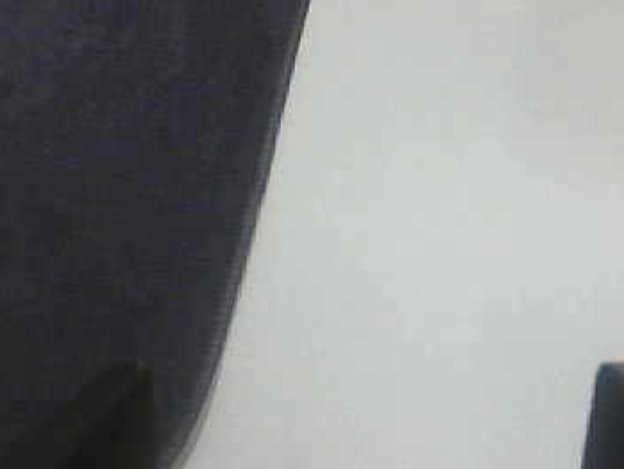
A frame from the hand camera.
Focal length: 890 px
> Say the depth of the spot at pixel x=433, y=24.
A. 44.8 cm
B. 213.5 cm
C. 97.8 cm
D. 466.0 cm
A. 44.8 cm
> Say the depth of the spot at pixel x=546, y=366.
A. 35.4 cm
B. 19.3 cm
A. 35.4 cm
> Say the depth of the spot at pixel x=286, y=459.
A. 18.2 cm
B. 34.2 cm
B. 34.2 cm
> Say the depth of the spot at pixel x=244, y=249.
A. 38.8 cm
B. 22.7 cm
A. 38.8 cm
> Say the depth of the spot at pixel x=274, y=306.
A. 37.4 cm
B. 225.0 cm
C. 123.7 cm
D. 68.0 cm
A. 37.4 cm
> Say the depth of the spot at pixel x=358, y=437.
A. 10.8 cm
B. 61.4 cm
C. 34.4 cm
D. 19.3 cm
C. 34.4 cm
